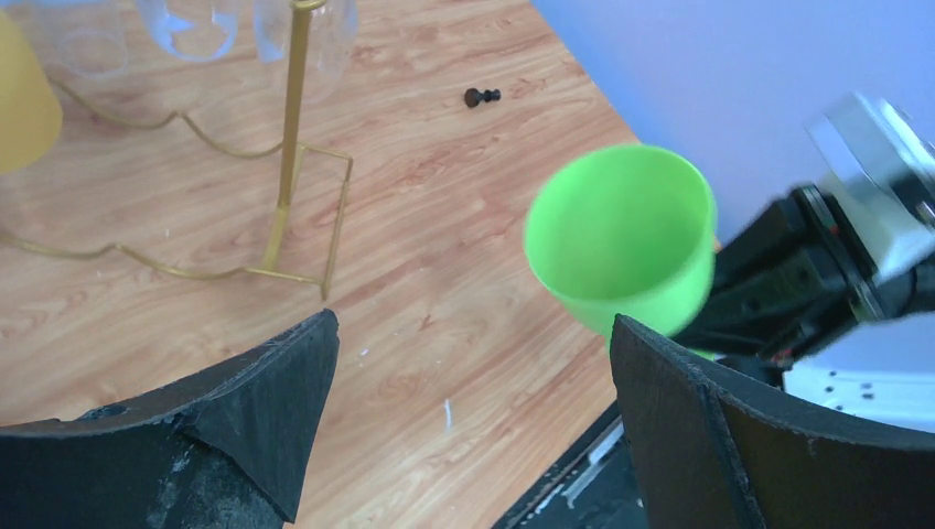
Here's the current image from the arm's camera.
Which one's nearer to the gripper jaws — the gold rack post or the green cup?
green cup
